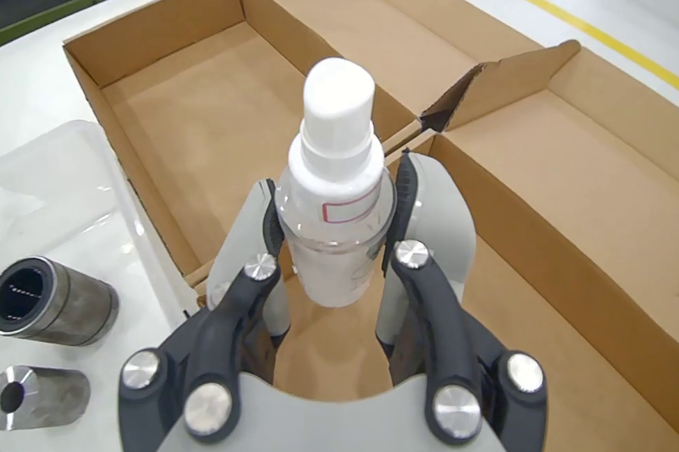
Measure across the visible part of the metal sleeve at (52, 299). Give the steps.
Actual size ≈ 5.2 cm
Edges: (46, 342), (58, 263)
Apparent size = √((58 - 46)² + (342 - 263)²) = 80 px
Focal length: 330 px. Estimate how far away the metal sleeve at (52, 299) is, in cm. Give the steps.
Depth = focal length × actual size / apparent size = 330 × 5.2 / 80 = 21.4 cm
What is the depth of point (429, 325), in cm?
7.2
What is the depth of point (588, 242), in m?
0.216
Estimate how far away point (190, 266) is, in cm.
24.4
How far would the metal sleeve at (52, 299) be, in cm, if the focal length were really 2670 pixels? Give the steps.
Depth = focal length × actual size / apparent size = 2670 × 5.2 / 80 = 173.6 cm
